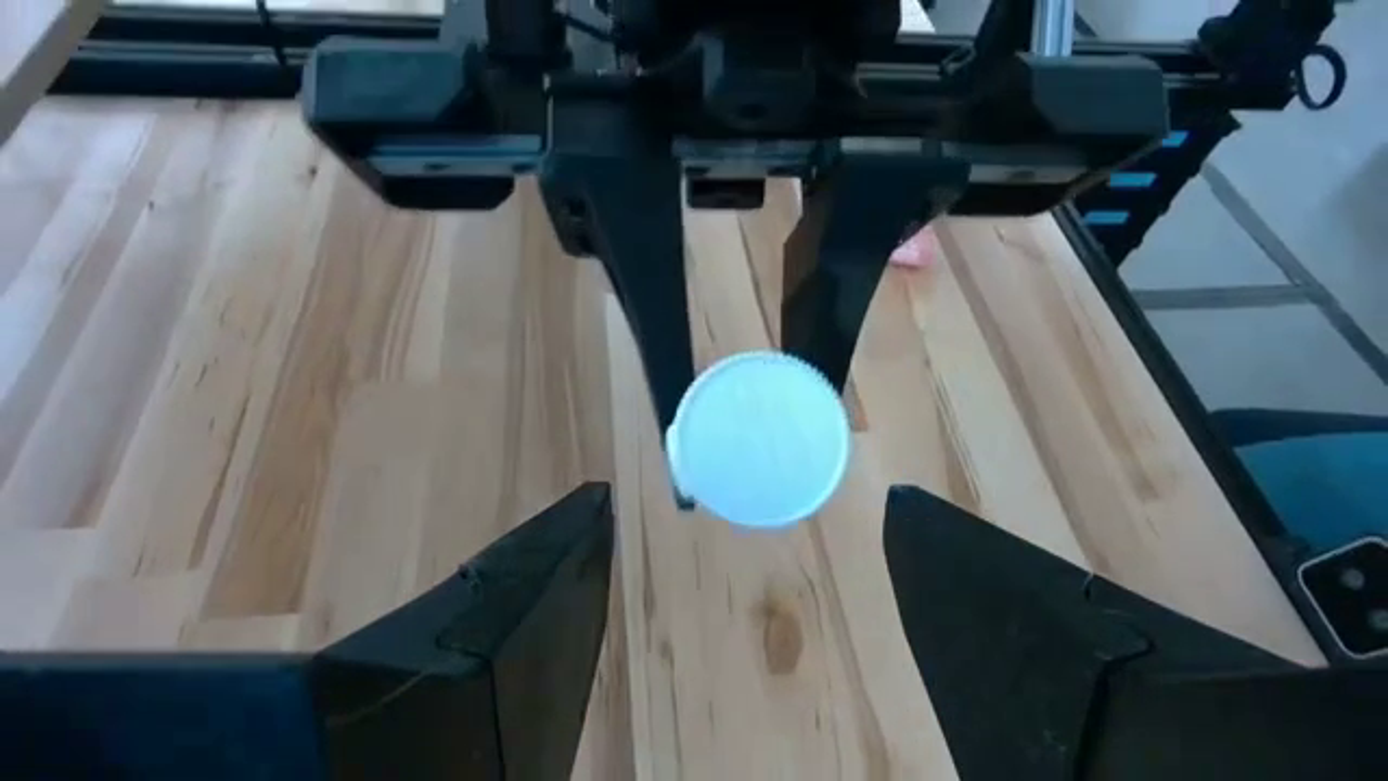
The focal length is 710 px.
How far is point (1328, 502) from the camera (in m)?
0.626
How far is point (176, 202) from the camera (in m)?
0.405
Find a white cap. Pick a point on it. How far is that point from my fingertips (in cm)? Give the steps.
Where the fingertips would meet: pixel (763, 519), depth ≈ 11.0 cm
White cap: pixel (760, 441), depth ≈ 10.6 cm
Ahead = object depth - fingertip depth = 10.6 - 11.0 = -0.4 cm
Right of the fingertips ≈ -0.1 cm
Down from the fingertips ≈ -1.2 cm
Distance = √(ahead² + right² + down²) = √((-0.4)² + (-0.1)² + (-1.2)²) = 1.3 cm
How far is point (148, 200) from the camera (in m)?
0.404
